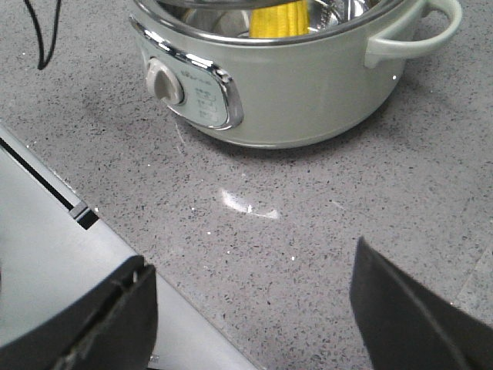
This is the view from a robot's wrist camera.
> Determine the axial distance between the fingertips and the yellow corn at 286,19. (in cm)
about 24.4cm
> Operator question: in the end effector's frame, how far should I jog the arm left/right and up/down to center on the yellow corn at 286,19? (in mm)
right: 31mm; up: 81mm
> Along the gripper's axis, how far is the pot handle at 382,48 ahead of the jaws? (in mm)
about 168mm
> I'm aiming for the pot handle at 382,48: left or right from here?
right
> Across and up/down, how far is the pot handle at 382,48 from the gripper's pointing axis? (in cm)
right: 8.7cm; up: 6.1cm
